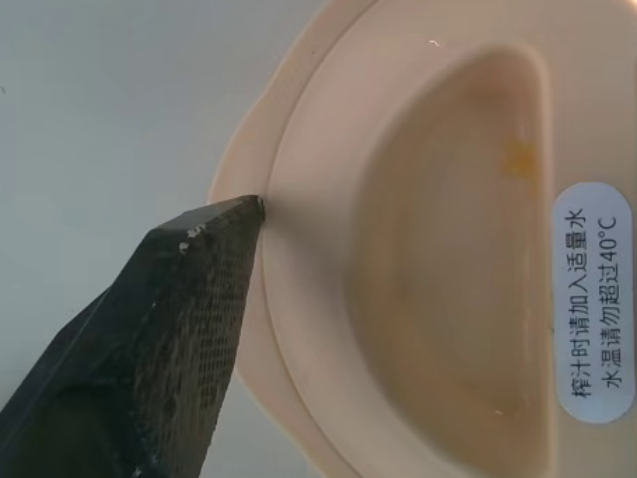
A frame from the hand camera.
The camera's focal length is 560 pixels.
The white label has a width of 0.012 metres.
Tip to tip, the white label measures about 0.038 metres.
